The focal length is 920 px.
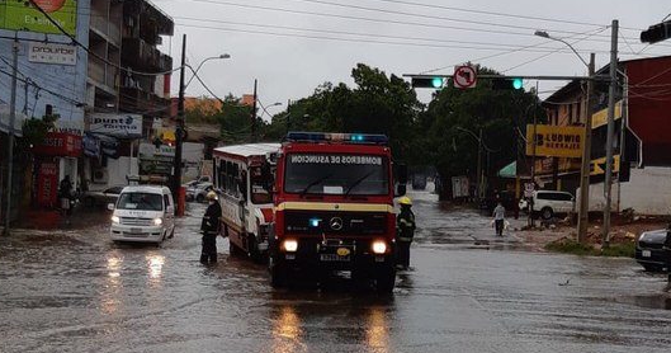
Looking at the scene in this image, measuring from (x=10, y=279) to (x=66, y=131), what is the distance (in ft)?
95.3

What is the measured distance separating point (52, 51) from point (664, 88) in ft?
103

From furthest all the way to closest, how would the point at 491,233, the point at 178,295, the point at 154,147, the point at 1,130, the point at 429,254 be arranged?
the point at 154,147 > the point at 491,233 > the point at 1,130 > the point at 429,254 > the point at 178,295

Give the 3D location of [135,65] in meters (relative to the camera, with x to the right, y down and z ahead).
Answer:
(-14.04, -7.78, 64.33)

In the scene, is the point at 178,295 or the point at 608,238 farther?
the point at 608,238

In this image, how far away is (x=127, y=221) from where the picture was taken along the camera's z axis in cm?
2815

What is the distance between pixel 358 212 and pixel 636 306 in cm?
544

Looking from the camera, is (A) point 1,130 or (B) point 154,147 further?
(B) point 154,147

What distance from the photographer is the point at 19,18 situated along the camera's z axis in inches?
1884

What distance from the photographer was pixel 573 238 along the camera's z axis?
40212 mm

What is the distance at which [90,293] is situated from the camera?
15.9 meters

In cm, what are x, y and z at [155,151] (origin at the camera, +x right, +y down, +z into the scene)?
(-1293, -178, 6591)

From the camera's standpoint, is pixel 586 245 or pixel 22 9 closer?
pixel 586 245

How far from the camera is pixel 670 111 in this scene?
161ft

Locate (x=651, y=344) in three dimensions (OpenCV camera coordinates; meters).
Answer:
(4.15, 2.21, 12.01)

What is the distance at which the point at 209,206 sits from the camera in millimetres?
23888

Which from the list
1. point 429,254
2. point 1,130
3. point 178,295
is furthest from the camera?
point 1,130

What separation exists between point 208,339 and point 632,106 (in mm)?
42398

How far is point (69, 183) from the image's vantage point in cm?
4075

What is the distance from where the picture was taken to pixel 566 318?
14.6 metres

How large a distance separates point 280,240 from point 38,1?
36532 mm

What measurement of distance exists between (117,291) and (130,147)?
50897mm

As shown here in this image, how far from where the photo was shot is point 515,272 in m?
23.9
